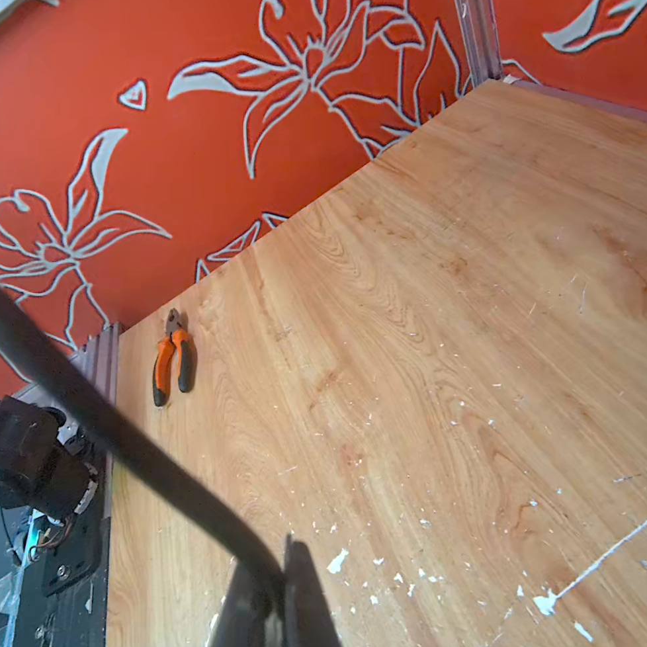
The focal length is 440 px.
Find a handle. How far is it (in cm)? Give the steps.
Position in the image: (163, 346)
Opposite edges: (157, 406), (167, 337)
Size in the image = sqrt((167 - 157)^2 + (406 - 337)^2) = 70 px
Actual size: about 7.9 cm
Depth = focal length * actual size / size in the image = 440 * 7.9 / 70 = 49.7 cm
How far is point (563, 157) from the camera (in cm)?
54.5
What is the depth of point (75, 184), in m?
0.638
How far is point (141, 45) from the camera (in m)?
0.567
